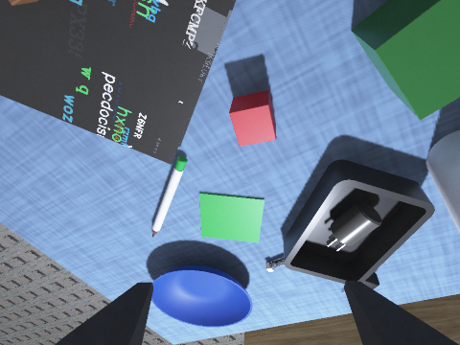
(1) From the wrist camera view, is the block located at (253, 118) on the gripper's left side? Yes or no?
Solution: no
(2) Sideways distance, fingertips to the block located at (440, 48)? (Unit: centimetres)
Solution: Around 10.8 centimetres right.
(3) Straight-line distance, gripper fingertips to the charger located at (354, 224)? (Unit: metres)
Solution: 0.195 metres from the fingertips.
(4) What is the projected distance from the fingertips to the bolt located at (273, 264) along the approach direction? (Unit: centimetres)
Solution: About 17.6 centimetres, forward only.
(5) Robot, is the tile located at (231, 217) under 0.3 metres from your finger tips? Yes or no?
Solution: yes
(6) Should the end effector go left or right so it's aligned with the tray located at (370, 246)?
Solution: Right, that's it.
